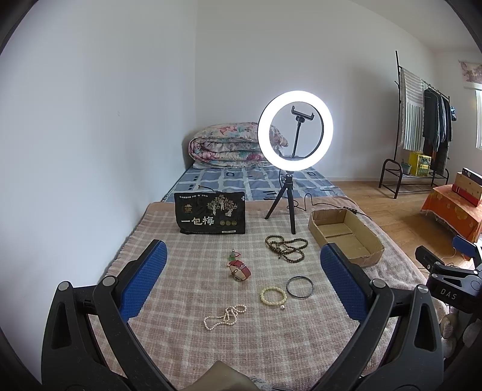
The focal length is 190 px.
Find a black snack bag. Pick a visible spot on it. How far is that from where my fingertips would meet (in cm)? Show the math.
Where the fingertips would meet: pixel (241, 237), depth ≈ 13.1 cm
Black snack bag: pixel (211, 213), depth ≈ 61.0 cm
Forward = object depth − fingertip depth = 61.0 − 13.1 = 47.9 cm
Right of the fingertips ≈ -10.1 cm
Down from the fingertips ≈ 4.6 cm
Total distance = √(forward² + right² + down²) = √(47.9² + (-10.1)² + 4.6²) = 49.2 cm
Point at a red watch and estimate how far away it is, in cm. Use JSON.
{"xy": [239, 269], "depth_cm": 41.6}
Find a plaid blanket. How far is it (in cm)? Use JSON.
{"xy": [186, 300], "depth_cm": 36.8}
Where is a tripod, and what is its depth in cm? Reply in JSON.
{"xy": [290, 201], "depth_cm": 63.2}
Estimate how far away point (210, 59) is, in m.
1.475
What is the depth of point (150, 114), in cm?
75.5
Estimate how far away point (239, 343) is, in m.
0.272
